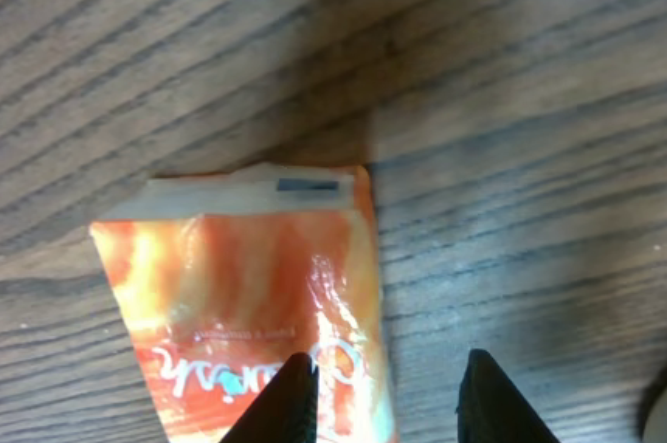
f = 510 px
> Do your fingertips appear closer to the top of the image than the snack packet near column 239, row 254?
No.
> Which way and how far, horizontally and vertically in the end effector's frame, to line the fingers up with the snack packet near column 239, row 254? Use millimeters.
Left 24 mm, up 24 mm.
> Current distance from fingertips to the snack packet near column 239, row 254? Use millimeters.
35 mm.
